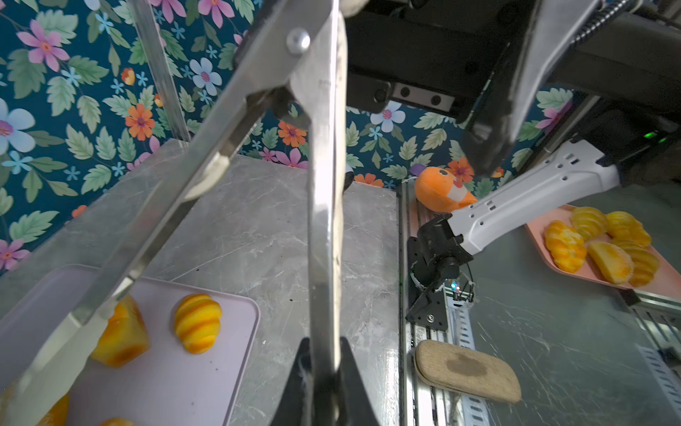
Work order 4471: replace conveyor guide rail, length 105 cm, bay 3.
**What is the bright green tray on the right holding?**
The tray is pink; it holds yellow-orange bread-like pieces.

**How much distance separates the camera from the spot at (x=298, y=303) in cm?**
45.0 centimeters

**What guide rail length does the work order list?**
105 cm

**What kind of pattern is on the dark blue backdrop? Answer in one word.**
Floral

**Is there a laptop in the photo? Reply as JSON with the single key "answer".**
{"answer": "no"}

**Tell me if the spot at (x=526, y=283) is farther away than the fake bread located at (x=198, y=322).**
yep

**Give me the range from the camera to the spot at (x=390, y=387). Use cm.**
38.3 centimeters

